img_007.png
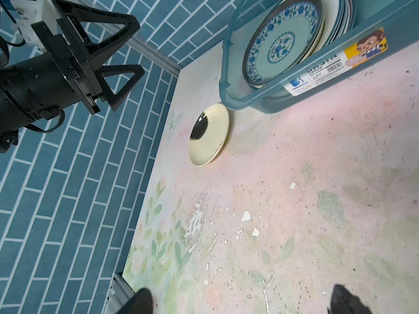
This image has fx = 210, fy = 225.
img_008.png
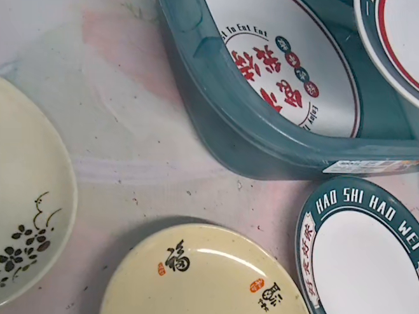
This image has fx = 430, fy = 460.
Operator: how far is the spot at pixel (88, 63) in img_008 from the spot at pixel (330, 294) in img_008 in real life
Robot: around 247 millimetres
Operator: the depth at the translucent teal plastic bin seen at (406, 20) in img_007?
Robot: around 213 millimetres
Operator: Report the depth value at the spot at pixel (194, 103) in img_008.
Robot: around 343 millimetres
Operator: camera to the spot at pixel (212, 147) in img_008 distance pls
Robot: around 344 millimetres
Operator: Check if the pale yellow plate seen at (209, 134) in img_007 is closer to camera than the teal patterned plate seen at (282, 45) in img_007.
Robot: no
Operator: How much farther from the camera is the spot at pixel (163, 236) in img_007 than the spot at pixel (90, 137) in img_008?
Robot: 267 millimetres
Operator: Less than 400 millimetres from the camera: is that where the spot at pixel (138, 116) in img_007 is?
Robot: no
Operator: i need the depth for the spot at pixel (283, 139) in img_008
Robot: around 277 millimetres
